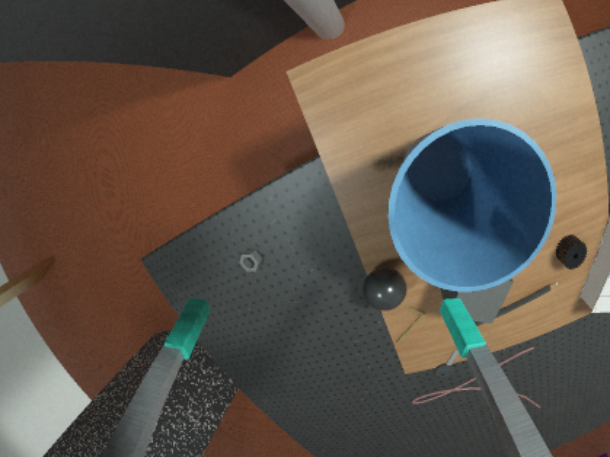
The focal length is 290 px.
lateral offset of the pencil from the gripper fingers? right 0.201 meters
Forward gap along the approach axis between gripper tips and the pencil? approx. 0.102 meters
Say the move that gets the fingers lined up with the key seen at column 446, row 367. right 0.140 meters, then down 0.201 meters
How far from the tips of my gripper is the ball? approx. 0.133 meters
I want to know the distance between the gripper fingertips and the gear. approx. 0.249 meters
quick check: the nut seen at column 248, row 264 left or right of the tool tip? left
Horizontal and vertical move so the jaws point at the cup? right 0.111 meters, then up 0.008 meters
